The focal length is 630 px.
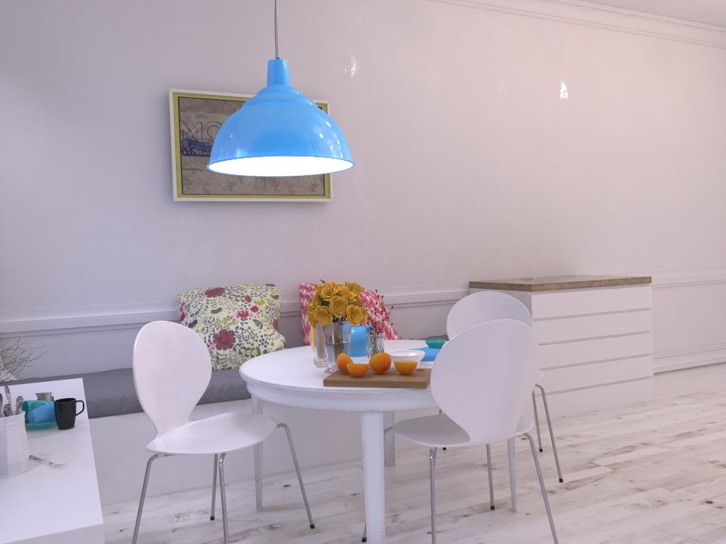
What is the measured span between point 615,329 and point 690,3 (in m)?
2.75

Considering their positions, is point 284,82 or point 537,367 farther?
point 284,82

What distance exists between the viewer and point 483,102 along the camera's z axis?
4498mm

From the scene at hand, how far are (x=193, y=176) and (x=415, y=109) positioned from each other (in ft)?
5.22

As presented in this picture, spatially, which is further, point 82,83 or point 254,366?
point 82,83

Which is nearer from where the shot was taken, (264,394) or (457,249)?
(264,394)

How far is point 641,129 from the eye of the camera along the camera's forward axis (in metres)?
5.18

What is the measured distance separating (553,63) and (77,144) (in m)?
3.41

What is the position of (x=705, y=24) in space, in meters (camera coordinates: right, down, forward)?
(2.93, -2.12, 5.38)

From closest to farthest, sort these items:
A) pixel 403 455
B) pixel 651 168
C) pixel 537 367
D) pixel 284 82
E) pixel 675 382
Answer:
1. pixel 537 367
2. pixel 284 82
3. pixel 403 455
4. pixel 675 382
5. pixel 651 168

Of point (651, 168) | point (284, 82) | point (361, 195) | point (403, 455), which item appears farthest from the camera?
point (651, 168)

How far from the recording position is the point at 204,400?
9.56 feet

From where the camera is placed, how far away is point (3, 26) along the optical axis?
3220mm

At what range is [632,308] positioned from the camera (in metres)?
4.19

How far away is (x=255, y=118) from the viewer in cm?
221

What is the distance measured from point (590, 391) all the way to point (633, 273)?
5.09ft

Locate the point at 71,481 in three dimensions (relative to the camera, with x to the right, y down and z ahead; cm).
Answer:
(-60, 43, 130)

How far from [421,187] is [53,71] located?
7.56 ft

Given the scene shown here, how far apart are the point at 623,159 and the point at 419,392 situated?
3848 mm

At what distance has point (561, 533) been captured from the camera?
234 cm

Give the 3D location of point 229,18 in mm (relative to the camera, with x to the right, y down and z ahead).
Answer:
(-790, -1497, 3714)

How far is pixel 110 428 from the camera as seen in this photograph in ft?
9.09

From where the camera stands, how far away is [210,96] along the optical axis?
3611 mm
